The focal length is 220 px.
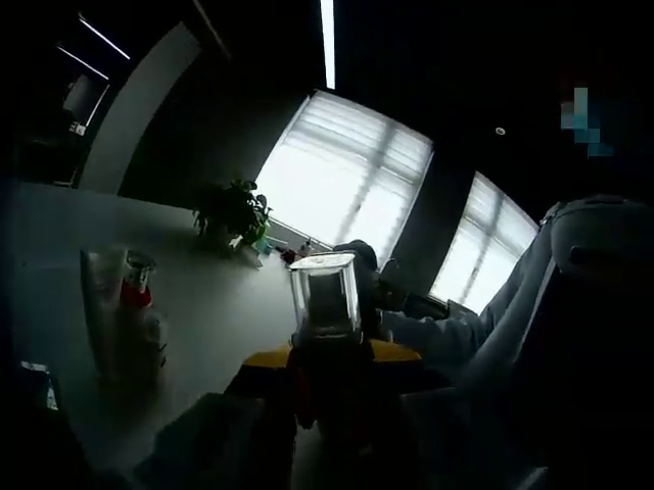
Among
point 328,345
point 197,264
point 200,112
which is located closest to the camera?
point 328,345

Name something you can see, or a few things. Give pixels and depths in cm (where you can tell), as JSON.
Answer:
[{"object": "bottle", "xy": [325, 298], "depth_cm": 10.4}, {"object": "white sleeve", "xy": [480, 342]}, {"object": "tube", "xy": [100, 311]}, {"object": "potted plant", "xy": [229, 212], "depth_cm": 82.1}]

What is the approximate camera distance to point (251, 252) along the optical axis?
95.6cm

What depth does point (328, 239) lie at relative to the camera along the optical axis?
2.421 meters

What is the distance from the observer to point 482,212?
2403 millimetres

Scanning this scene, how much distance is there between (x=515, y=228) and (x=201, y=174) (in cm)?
450.0

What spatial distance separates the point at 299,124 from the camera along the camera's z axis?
238.2 centimetres

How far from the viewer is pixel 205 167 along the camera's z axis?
7.435 ft

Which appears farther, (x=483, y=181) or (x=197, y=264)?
(x=483, y=181)

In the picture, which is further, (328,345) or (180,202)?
(180,202)

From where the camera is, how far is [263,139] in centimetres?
229.7

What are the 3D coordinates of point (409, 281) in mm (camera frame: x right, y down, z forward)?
(910, 425, 2395)

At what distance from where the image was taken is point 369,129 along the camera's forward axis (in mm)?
2381

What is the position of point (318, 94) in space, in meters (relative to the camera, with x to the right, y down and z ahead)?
(-0.177, -2.002, 2.363)

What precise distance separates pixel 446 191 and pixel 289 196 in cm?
191.3

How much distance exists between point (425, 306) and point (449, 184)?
5.296ft

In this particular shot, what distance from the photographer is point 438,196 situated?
237.2cm

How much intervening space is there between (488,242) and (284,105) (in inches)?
129.28
